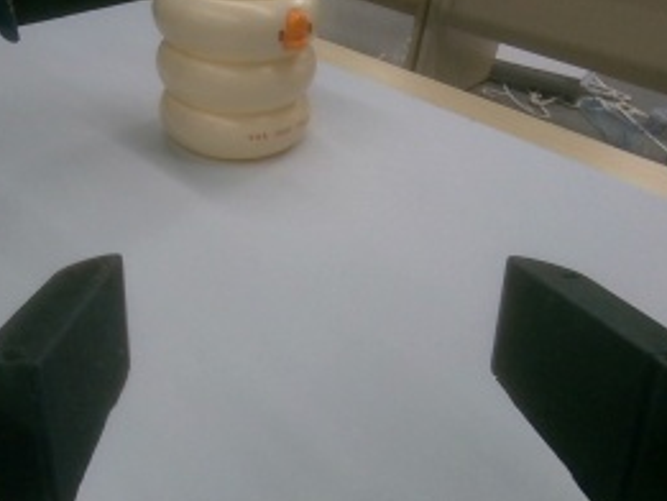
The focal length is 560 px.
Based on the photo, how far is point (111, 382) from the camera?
0.088 meters

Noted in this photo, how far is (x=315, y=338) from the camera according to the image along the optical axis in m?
0.254

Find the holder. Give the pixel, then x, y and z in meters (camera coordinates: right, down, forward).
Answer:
(233, 62), at (-0.058, -0.109, 0.317)

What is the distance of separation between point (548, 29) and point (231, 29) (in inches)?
59.38

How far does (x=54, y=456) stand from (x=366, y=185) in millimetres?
306

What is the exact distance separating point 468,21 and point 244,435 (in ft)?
5.677

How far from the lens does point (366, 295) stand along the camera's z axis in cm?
28.1

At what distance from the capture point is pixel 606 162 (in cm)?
46.0

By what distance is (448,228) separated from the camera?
333 mm

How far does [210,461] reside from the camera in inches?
7.91

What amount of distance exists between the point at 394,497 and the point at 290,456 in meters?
0.040

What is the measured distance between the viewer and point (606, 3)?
1474 millimetres

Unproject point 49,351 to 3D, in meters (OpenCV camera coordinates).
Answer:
(-0.035, 0.013, 0.065)

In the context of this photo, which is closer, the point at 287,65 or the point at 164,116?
the point at 287,65

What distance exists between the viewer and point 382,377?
0.798 ft

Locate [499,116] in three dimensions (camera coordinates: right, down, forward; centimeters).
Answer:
(14.3, -11.8, 51.0)

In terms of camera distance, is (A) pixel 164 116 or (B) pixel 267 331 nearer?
(B) pixel 267 331

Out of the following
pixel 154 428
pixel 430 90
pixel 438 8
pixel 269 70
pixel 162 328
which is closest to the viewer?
pixel 154 428
